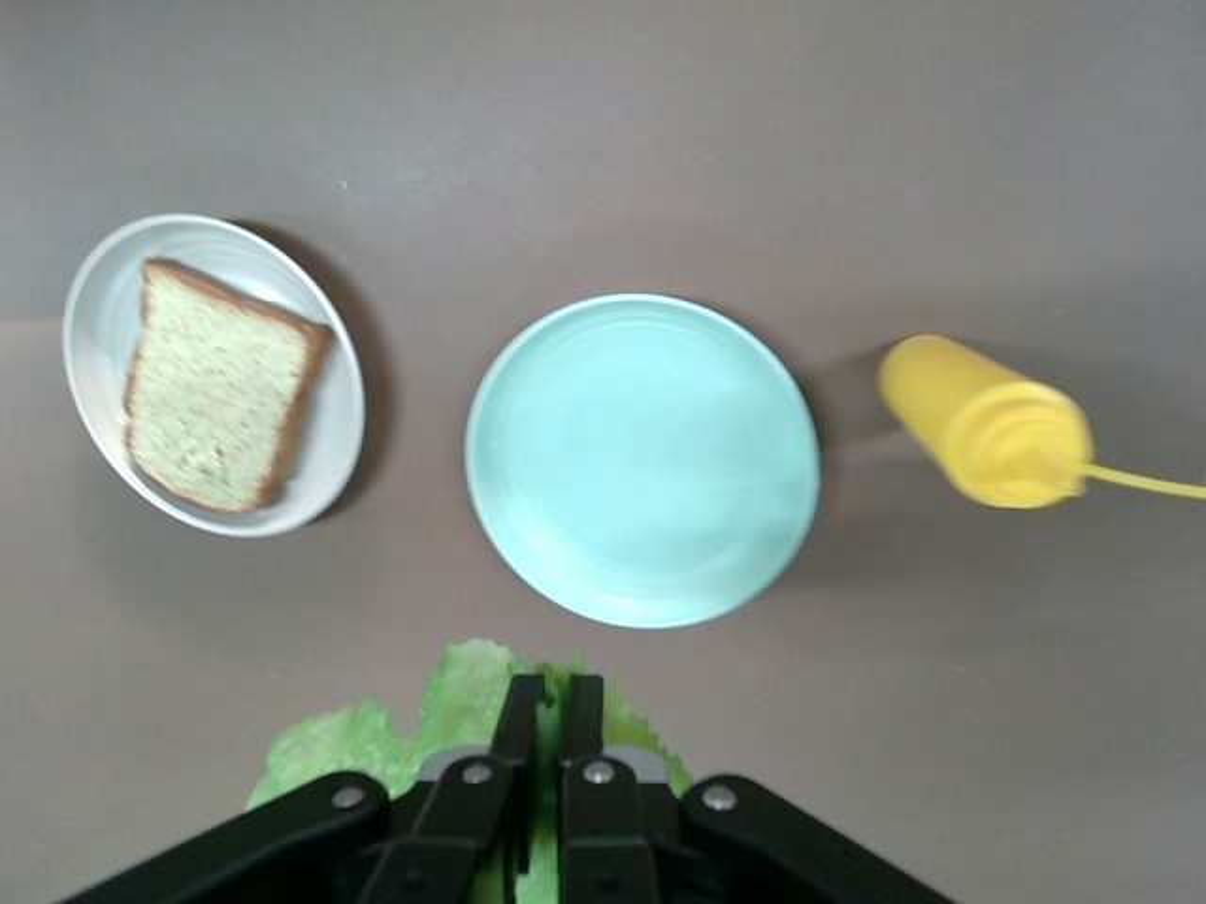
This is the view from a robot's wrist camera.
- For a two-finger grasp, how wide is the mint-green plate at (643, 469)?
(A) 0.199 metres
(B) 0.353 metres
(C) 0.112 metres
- A
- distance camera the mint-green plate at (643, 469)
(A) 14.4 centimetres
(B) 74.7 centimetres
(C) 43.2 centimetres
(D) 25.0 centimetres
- C
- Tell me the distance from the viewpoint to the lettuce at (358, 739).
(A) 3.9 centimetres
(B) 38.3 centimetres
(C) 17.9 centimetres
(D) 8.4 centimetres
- C
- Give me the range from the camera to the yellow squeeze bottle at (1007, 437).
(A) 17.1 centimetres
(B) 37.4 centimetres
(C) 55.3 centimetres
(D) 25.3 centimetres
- D
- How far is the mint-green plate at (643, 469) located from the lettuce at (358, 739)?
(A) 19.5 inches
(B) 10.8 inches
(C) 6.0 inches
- B
